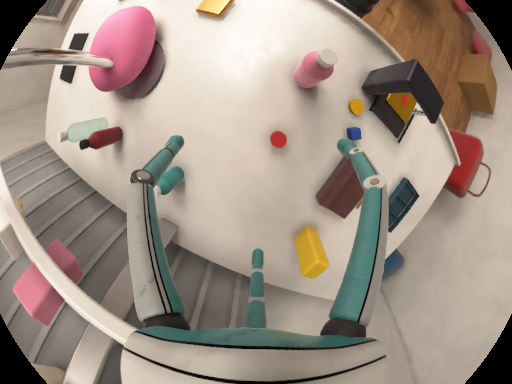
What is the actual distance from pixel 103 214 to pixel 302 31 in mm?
1090

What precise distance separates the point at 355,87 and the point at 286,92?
21.5 cm

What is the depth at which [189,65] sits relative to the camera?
1.230ft

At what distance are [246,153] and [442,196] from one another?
94.04 inches

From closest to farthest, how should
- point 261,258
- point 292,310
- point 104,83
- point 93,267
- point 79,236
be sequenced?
point 261,258 < point 104,83 < point 93,267 < point 79,236 < point 292,310

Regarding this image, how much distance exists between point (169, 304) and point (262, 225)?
564 mm

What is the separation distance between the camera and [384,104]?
37.7 cm

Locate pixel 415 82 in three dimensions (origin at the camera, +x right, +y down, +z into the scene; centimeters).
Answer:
(32.4, -22.2, 18.4)

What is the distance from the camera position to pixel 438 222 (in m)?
1.131

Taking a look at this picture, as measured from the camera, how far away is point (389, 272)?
1.349m

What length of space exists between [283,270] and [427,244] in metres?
1.917

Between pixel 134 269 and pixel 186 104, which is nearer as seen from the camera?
pixel 134 269

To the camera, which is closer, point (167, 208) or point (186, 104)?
point (186, 104)

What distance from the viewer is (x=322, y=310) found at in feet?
3.013

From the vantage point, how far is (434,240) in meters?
1.103

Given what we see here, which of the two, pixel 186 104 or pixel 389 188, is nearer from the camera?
pixel 186 104

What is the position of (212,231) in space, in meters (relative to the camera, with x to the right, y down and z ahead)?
(-0.164, 0.149, 0.619)

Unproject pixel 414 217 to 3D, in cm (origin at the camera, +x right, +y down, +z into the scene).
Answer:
(75.3, 12.1, 55.7)

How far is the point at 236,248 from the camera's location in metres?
0.650

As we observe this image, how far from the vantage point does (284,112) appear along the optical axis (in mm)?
431

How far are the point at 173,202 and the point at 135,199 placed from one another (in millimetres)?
566

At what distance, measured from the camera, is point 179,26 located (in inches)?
12.19

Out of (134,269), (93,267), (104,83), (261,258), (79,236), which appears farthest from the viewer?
(79,236)
